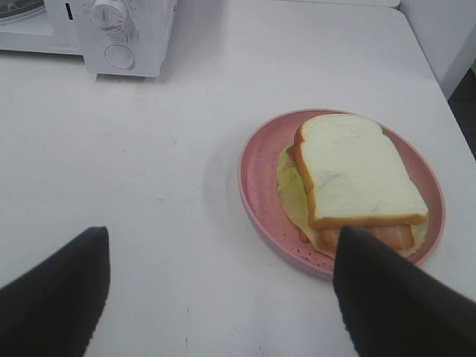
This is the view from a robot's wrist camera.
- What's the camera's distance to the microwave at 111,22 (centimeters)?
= 43.6
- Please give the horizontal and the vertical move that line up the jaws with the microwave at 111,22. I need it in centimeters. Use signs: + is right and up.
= -11.7, 5.2
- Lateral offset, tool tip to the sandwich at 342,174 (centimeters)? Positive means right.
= 12.1
